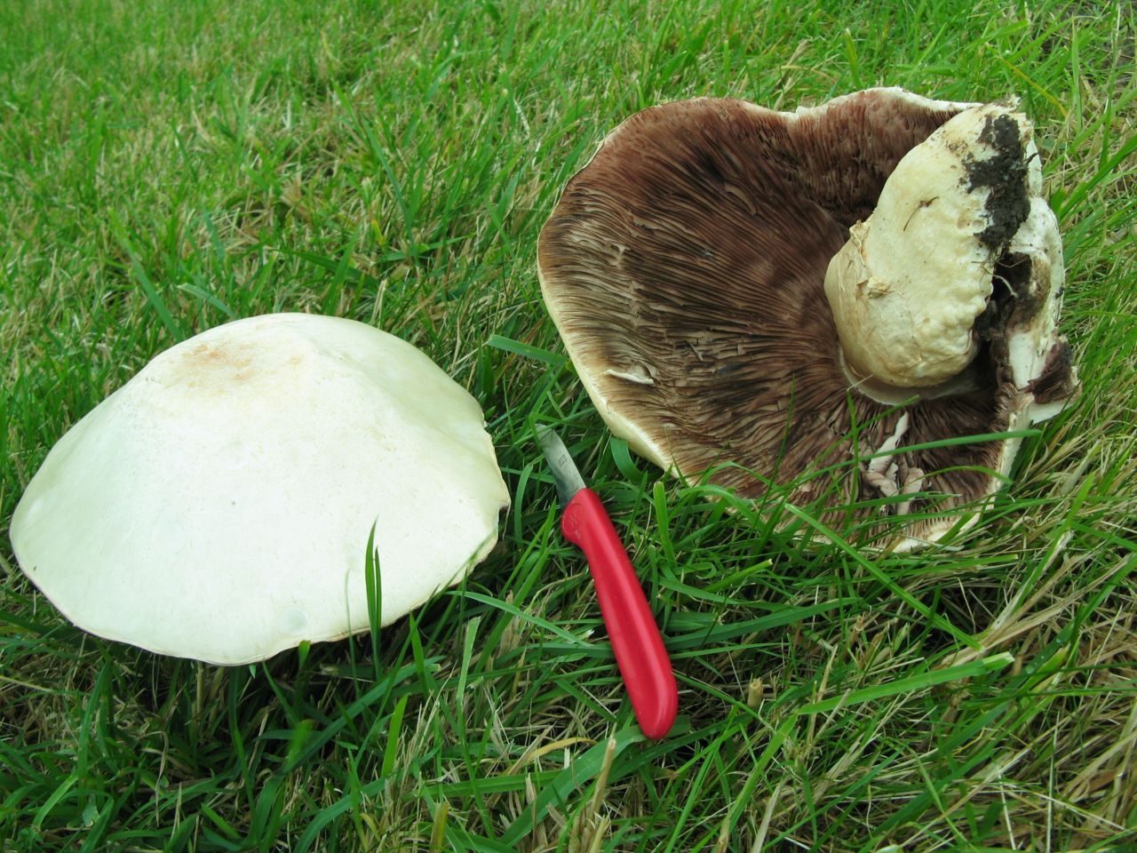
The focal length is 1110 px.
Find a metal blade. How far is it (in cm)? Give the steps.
Position in the image: (560, 464)
Edge pixels: (543, 425), (571, 499)
Apparent size = sqrt((571 - 543)**2 + (499 - 425)**2) = 79 px
Physical size ~ 3.7 cm
Distance = focal length * physical size / apparent size = 1110 * 3.7 / 79 = 52.0 cm
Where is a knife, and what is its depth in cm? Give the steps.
Position in the image: (616, 593)
Edge pixels: (548, 427), (669, 728)
Apparent size = sqrt((669 - 548)**2 + (728 - 427)**2) = 324 px
Physical size ~ 13.0 cm
Distance = focal length * physical size / apparent size = 1110 * 13.0 / 324 = 44.5 cm
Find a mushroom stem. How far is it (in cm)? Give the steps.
Position in the image: (930, 254)
Edge pixels: (867, 393), (1001, 106)
Apparent size = sqrt((1001 - 867)**2 + (393 - 106)**2) = 317 px
Physical size ~ 12.9 cm
Distance = focal length * physical size / apparent size = 1110 * 12.9 / 317 = 45.2 cm
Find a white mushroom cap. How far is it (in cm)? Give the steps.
Position in the image: (260, 491)
Edge pixels: (15, 549), (489, 441)
Apparent size = sqrt((489 - 15)**2 + (549 - 441)**2) = 486 px
Physical size ~ 19.7 cm
Distance = focal length * physical size / apparent size = 1110 * 19.7 / 486 = 45.0 cm
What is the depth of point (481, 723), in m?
0.45
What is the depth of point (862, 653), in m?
0.45
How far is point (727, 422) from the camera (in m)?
0.49
